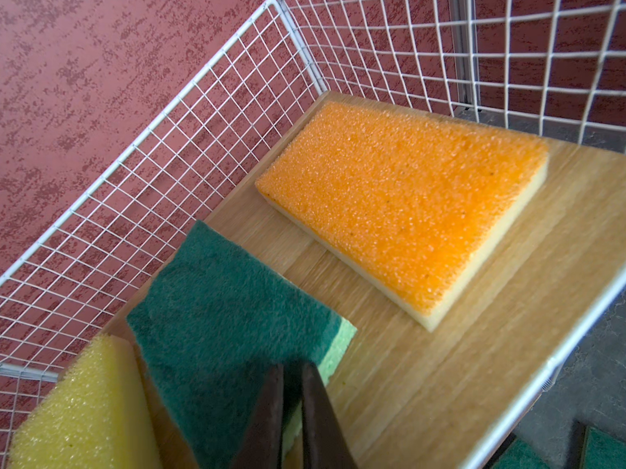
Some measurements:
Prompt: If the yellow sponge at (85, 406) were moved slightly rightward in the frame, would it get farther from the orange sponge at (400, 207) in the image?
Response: no

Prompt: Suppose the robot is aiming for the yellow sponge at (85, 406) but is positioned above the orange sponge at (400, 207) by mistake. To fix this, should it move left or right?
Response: left

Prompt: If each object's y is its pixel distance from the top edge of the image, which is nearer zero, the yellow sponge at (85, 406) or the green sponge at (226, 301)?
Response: the green sponge

